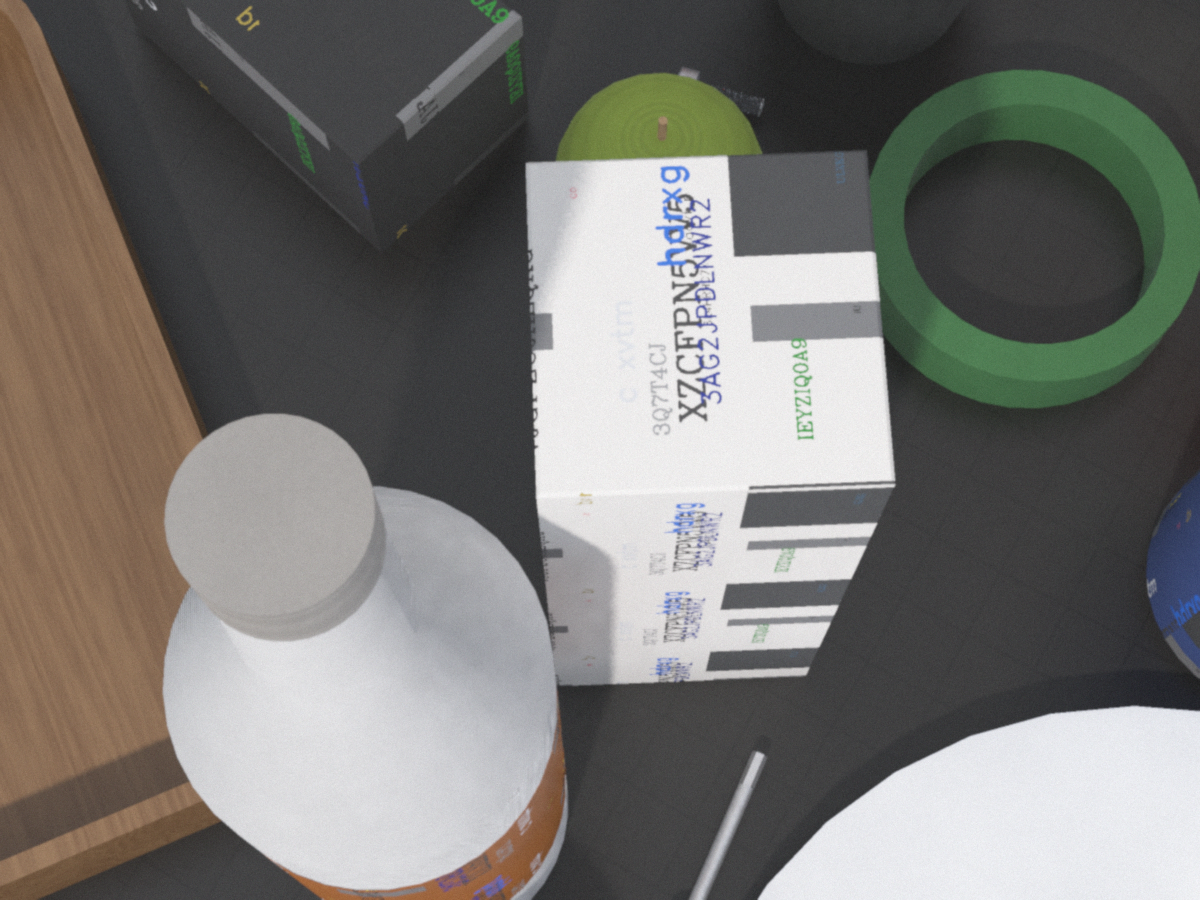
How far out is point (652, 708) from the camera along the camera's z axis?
1.957 feet

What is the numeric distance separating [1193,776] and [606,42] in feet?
0.924

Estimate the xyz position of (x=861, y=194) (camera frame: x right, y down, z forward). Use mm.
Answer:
(54, -52, 433)

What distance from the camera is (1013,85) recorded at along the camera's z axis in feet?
2.060

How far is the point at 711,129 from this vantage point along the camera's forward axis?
0.591 meters

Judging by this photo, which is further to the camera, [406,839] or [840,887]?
[840,887]

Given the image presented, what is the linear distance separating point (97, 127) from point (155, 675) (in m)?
0.174

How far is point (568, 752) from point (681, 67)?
0.216 metres

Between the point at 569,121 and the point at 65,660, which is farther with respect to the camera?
the point at 569,121

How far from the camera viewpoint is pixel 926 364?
61.9cm

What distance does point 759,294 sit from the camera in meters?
0.426

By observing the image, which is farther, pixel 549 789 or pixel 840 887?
pixel 840 887

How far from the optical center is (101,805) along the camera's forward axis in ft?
1.920

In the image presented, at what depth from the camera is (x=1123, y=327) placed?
1.985 feet

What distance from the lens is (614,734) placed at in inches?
23.39

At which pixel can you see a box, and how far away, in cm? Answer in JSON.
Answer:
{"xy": [703, 409], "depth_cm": 41.9}

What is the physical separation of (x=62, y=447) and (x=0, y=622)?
5.4cm

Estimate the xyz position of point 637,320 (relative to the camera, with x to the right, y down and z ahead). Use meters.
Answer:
(0.008, -0.026, 0.425)
